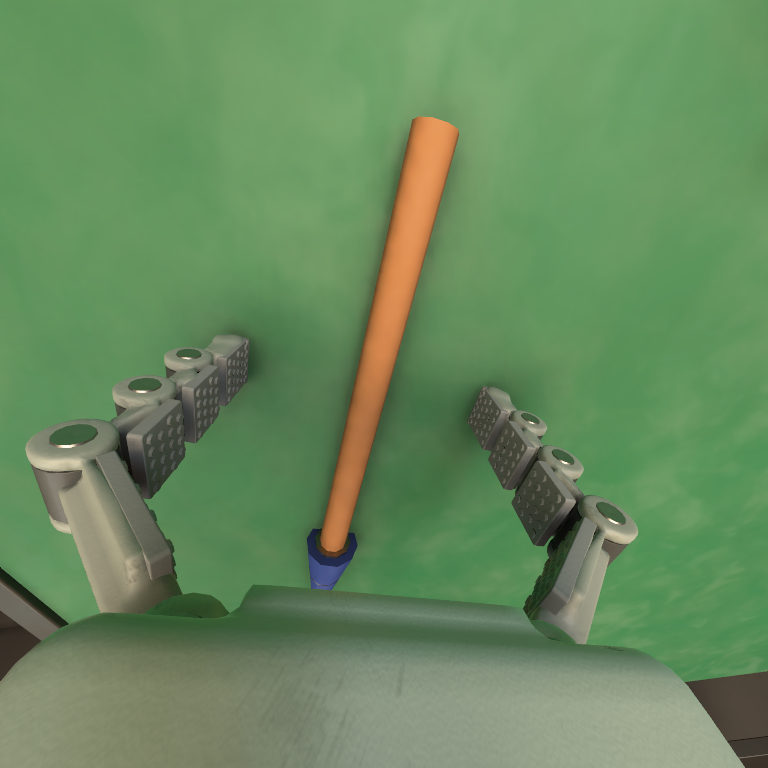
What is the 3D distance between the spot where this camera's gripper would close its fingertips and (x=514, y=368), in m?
0.073

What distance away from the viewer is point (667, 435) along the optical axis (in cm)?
17.7

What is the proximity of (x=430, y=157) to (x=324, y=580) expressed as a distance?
0.725 feet

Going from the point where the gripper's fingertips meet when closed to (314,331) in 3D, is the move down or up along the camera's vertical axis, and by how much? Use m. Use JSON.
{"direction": "up", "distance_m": 0.024}

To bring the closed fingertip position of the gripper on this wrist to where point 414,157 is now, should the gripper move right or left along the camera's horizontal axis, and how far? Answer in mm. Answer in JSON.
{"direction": "right", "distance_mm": 18}

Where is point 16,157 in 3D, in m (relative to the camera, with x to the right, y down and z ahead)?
(-0.125, -0.077, 0.105)

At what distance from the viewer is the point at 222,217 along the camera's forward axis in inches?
4.59

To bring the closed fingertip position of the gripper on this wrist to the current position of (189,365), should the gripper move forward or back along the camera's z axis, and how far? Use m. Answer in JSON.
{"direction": "back", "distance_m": 0.043}

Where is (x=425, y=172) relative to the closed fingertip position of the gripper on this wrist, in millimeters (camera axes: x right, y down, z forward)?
(21, -69, -49)

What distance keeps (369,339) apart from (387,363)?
0.042 ft

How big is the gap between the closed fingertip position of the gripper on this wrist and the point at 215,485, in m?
0.109

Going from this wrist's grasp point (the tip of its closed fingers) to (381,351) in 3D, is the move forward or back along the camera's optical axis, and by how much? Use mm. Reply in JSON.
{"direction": "back", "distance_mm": 22}

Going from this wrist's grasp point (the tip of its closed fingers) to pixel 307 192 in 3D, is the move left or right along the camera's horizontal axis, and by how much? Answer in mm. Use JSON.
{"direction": "left", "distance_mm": 20}

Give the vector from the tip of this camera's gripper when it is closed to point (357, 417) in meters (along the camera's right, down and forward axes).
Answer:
(-0.004, 0.015, -0.006)

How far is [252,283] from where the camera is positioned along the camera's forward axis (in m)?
0.128

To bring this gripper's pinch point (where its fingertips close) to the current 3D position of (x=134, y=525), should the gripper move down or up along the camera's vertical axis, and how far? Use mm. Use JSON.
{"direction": "down", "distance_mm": 25}

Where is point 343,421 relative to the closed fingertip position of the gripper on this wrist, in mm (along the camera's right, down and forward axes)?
(-13, 19, 12)

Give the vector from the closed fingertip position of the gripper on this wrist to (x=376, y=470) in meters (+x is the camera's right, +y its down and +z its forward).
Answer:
(0.004, 0.049, 0.029)

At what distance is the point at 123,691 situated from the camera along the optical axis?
0.094 feet
